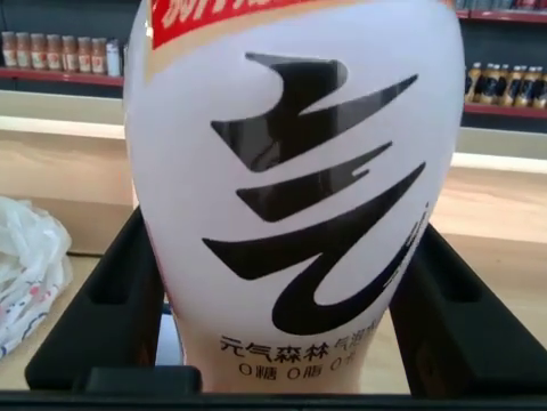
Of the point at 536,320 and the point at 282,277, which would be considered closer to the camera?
the point at 282,277

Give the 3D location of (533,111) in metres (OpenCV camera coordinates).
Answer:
(1.190, -0.433, 1.818)

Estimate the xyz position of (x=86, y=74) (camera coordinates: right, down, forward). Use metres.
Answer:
(-0.932, -0.648, 1.785)

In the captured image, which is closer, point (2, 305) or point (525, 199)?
point (2, 305)

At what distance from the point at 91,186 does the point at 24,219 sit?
0.545 ft

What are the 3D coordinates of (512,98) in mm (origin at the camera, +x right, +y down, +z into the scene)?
(1109, -499, 1840)

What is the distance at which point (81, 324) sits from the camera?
0.071 metres

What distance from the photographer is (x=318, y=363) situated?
9.0cm

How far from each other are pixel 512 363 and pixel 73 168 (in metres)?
0.626

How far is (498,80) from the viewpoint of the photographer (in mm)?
1812

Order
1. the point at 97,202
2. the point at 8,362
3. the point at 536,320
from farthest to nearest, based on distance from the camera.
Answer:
the point at 97,202, the point at 536,320, the point at 8,362

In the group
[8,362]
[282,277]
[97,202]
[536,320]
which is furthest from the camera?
[97,202]

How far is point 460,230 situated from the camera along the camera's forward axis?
2.087ft

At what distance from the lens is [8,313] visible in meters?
0.324

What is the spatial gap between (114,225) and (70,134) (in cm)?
15.4

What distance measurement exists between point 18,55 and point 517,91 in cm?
238.0

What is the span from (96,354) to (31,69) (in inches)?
85.53

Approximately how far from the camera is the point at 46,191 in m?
0.592

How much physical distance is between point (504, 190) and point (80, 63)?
1888 millimetres

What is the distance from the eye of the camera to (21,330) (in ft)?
1.057

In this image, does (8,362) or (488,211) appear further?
(488,211)

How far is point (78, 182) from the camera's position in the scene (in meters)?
0.584

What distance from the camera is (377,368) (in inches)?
14.85
